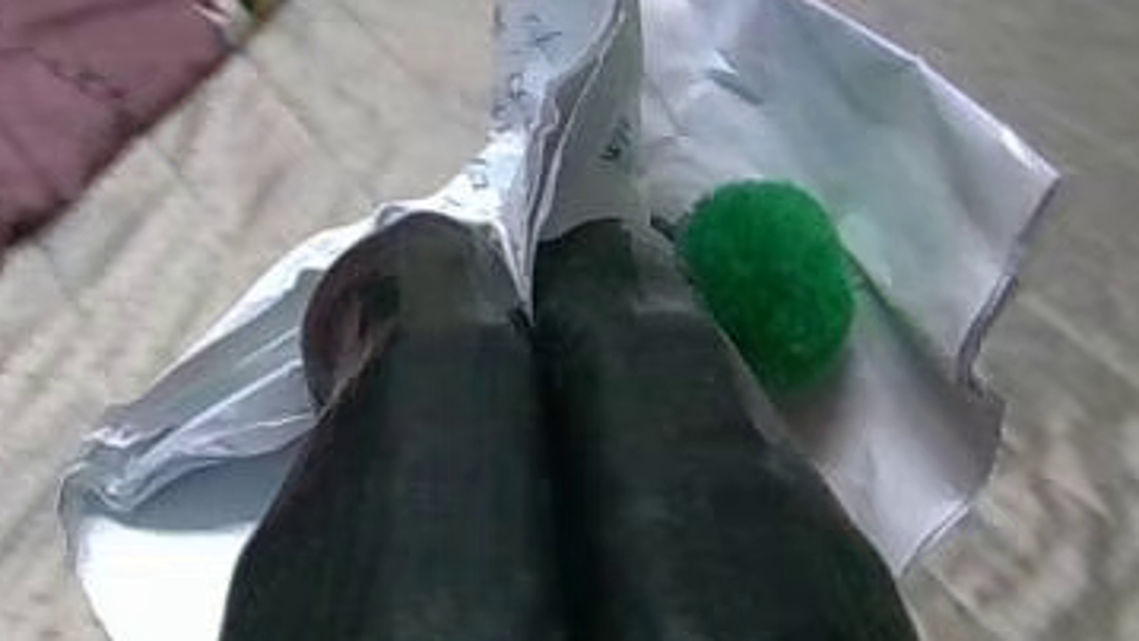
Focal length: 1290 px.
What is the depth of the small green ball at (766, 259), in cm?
12.3
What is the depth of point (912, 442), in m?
0.125
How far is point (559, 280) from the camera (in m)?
0.091
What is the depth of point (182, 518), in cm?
11.6
